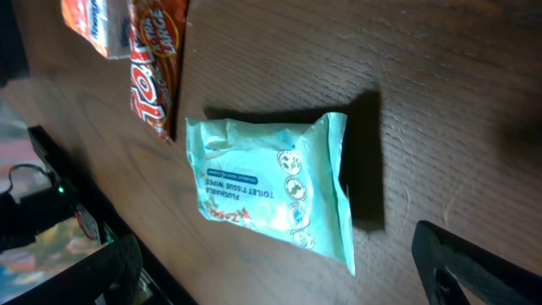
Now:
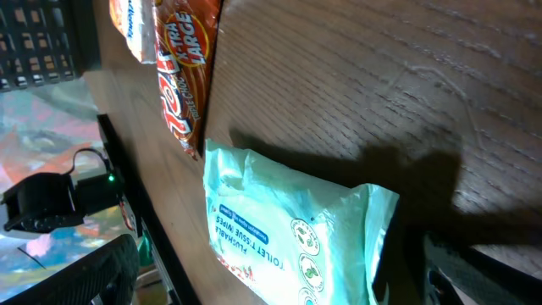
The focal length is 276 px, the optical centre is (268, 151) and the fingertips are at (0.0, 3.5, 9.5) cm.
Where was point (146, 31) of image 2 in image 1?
[111, 28]
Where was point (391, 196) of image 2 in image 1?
[342, 116]
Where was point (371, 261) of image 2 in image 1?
[335, 163]
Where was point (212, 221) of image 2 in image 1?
[201, 185]
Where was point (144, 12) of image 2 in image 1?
[109, 10]
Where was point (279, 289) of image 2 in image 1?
[271, 214]
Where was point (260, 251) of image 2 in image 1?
[251, 191]
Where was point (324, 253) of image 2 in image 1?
[304, 169]
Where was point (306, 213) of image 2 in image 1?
[288, 143]
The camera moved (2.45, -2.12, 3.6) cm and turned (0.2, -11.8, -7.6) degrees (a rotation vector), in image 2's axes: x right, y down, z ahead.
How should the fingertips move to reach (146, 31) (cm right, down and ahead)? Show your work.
In image 1: (111, 28)
Lens distortion: small
Corrected for the turn = (111, 28) rotated by (-0.2, 11.8, 7.6) degrees = (195, 25)
Parallax in x = 195 - 146 = 49 px
Pixels from centre = 195 - 268 = -73 px
Depth = (focal length × move right - pixels from centre × move ahead) / parallax = (276 × 2.45 - (-73) × 3.6) / 49 = (676.2 - (-262.8)) / 49 = 939 / 49 = 19.2 cm
Right of the camera = (x - centre x) × depth / focal length = (146 - 268) × 19.2 / 276 = -8.5 cm
Down from the camera = (y - centre y) × depth / focal length = (31 - 151) × 19.2 / 276 = -8.3 cm
Offset = (right, down, depth) - fingertips = (-8.5, -8.3, 19.2) - (0.0, 3.5, 9.5) = (-8.5, -11.8, 9.7) cm
Between the fingers? no
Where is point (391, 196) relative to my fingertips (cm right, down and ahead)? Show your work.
In image 1: (342, 116)
Lens distortion: small
Corrected for the turn = (342, 116) rotated by (-0.2, 11.8, 7.6) degrees = (412, 129)
Parallax in y = 129 - 196 = -67 px
Pixels from centre = 129 - 151 = -22 px
Depth = (focal length × move down - pixels from centre × move ahead) / parallax = (276 × (-2.12) - (-22) × 3.6) / (-67) = (-585.12 - (-79.2)) / (-67) = -505.92 / (-67) = 7.6 cm
Right of the camera = (x - centre x) × depth / focal length = (391 - 268) × 7.6 / 276 = 3.4 cm
Down from the camera = (y - centre y) × depth / focal length = (196 - 151) × 7.6 / 276 = 1.2 cm
Offset = (right, down, depth) - fingertips = (3.4, 1.2, 7.6) - (0.0, 3.5, 9.5) = (3.4, -2.3, -1.9) cm
Between the fingers? no
